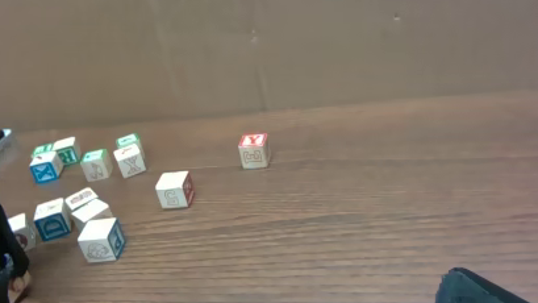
Right or left: which way would the small pale cube @ x=101, y=240 need to move to be horizontally centred in the frame? -> right
Would moving the gripper ahead by 0.8 metres carry its fingertips past the hammer-print cube @ x=254, y=148? (yes/no) -> yes
Which direction, right or left, would a robot push the hammer-print cube @ x=254, y=148 to get it to the small pale cube @ x=101, y=240? -> left
